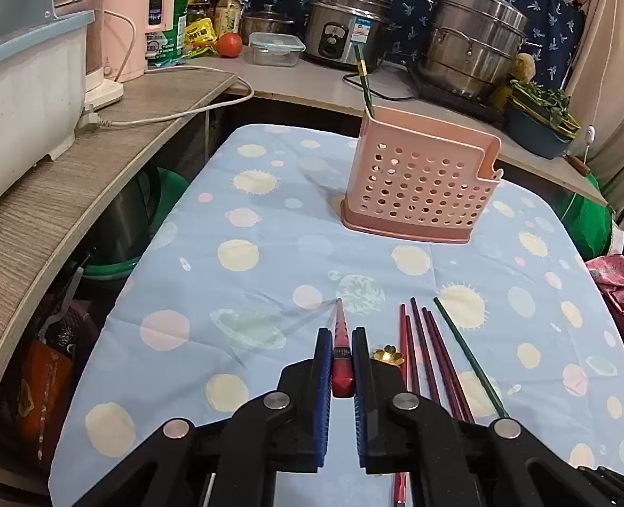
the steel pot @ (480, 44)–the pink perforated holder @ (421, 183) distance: 0.613 meters
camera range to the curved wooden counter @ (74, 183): 0.293 meters
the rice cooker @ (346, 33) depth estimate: 0.752 meters
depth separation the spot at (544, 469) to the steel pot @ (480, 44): 0.593 meters
